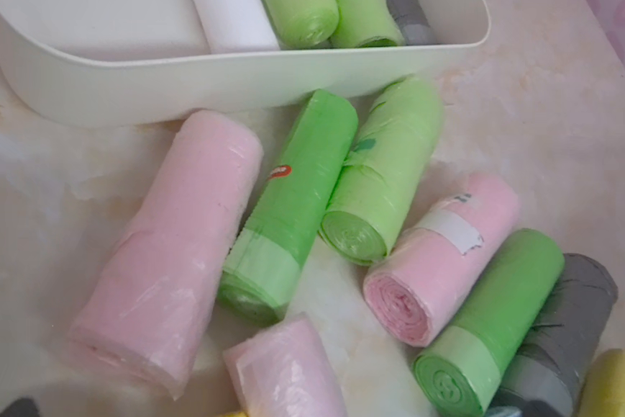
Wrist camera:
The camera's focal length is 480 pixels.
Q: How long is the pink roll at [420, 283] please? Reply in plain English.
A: It comes to about 133 mm.
